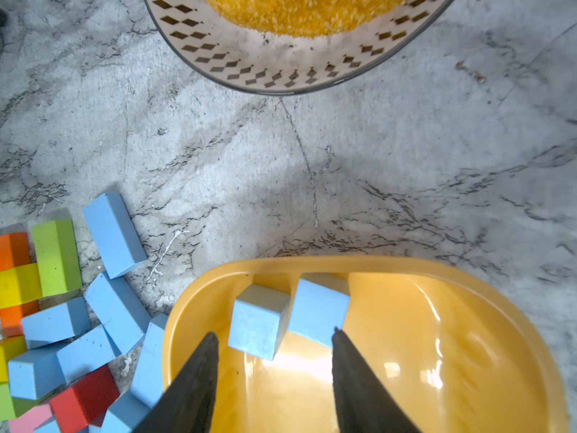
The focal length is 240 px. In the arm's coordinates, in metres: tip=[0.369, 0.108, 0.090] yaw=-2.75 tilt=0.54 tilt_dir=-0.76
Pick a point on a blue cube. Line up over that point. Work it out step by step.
Blue cube: at (321, 296)
Where the gripper would land: (296, 306)
Error right in the picture ≈ 0.014 m
Error up in the picture ≈ 0.006 m
Picture right, in the arm's axes = (cos(yaw), sin(yaw)) = (cos(-2.75), sin(-2.75)) = (-0.924, -0.382)
Picture up, in the arm's axes = (-sin(yaw), cos(yaw)) = (0.382, -0.924)
Move = error right × picture right + error up × picture up = 0.014 × (-0.924, -0.382) + 0.006 × (0.382, -0.924) = (-0.011, -0.011) m
Goal = tip + move = (0.369, 0.108) + (-0.011, -0.011) = (0.358, 0.097) m
Distance to move = √((-0.011)² + (-0.011)²) = 0.016 m
Lined up before moving (within 0.02 m)? 0.016 < 0.02, so yes
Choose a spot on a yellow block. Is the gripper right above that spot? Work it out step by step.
Yellow block: at (16, 283)
Where the gripper would land: (296, 306)
Error right in the picture ≈ -0.241 m
Error up in the picture ≈ -0.007 m (as if seen from straight overhead; perspective puts the point's pixel above the landing spot)
Picture right, in the arm's axes = (cos(yaw), sin(yaw)) = (cos(-2.75), sin(-2.75)) = (-0.924, -0.382)
Picture up, in the arm's axes = (-sin(yaw), cos(yaw)) = (0.382, -0.924)
Move = error right × picture right + error up × picture up = -0.241 × (-0.924, -0.382) + (-0.007) × (0.382, -0.924) = (0.220, 0.099) m
Goal = tip + move = (0.369, 0.108) + (0.220, 0.099) = (0.589, 0.207) m
Distance to move = √(0.220² + 0.099²) = 0.241 m
Lined up (within 0.02 m)? 0.241 ≥ 0.02, so no
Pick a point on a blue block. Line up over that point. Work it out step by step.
Blue block: at (114, 235)
Where the gripper would land: (296, 306)
Error right in the picture ≈ -0.152 m
Error up in the picture ≈ 0.033 m
Picture right, in the arm's axes = (cos(yaw), sin(yaw)) = (cos(-2.75), sin(-2.75)) = (-0.924, -0.382)
Picture up, in the arm's axes = (-sin(yaw), cos(yaw)) = (0.382, -0.924)
Move = error right × picture right + error up × picture up = -0.152 × (-0.924, -0.382) + 0.033 × (0.382, -0.924) = (0.153, 0.028) m
Goal = tip + move = (0.369, 0.108) + (0.153, 0.028) = (0.522, 0.136) m
Distance to move = √(0.153² + 0.028²) = 0.156 m
Lined up before moving (within 0.02 m)? 0.156 ≥ 0.02, so no
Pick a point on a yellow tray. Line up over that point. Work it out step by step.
Yellow tray: at (458, 357)
Where the gripper would land: (296, 306)
Error right in the picture ≈ 0.090 m
Error up in the picture ≈ -0.025 m
Picture right, in the arm's axes = (cos(yaw), sin(yaw)) = (cos(-2.75), sin(-2.75)) = (-0.924, -0.382)
Picture up, in the arm's axes = (-sin(yaw), cos(yaw)) = (0.382, -0.924)
Move = error right × picture right + error up × picture up = 0.090 × (-0.924, -0.382) + (-0.025) × (0.382, -0.924) = (-0.093, -0.011) m
Goal = tip + move = (0.369, 0.108) + (-0.093, -0.011) = (0.276, 0.097) m
Distance to move = √((-0.093)² + (-0.011)²) = 0.094 m
Lined up before moving (within 0.02 m)? 0.094 ≥ 0.02, so no
